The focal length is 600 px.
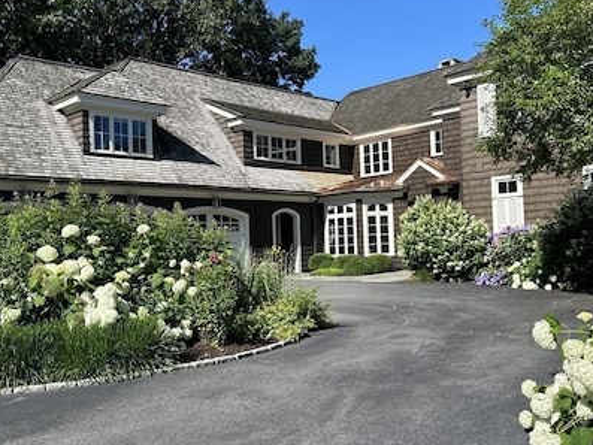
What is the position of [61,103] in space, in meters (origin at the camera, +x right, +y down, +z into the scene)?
(-7.38, -3.78, 19.95)

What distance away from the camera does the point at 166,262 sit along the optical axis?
9383 mm

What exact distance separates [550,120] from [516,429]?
7132 millimetres

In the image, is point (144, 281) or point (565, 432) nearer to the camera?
point (565, 432)

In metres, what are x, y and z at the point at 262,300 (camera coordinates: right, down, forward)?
(-0.54, 1.27, 9.91)

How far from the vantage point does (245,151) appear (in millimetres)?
23802

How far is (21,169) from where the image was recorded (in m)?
17.5

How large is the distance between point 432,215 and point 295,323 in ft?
29.7

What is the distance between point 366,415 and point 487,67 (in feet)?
28.6

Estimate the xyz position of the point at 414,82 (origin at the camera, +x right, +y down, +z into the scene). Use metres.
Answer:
(5.64, -6.67, 28.34)

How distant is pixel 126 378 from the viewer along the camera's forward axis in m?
7.28

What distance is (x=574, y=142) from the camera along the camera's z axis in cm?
959

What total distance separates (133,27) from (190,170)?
18596mm

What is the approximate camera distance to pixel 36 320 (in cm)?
830

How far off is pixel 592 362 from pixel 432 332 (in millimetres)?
5474

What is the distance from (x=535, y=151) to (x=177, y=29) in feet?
98.0

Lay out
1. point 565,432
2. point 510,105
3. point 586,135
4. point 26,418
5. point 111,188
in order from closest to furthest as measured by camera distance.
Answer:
point 565,432 < point 26,418 < point 586,135 < point 510,105 < point 111,188

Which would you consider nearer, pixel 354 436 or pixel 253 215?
pixel 354 436

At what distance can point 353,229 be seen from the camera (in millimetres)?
24252

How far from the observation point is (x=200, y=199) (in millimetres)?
21199

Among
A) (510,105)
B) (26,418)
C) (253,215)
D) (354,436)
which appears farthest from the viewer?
(253,215)

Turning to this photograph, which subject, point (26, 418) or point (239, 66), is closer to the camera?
point (26, 418)

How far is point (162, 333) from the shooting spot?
791 centimetres
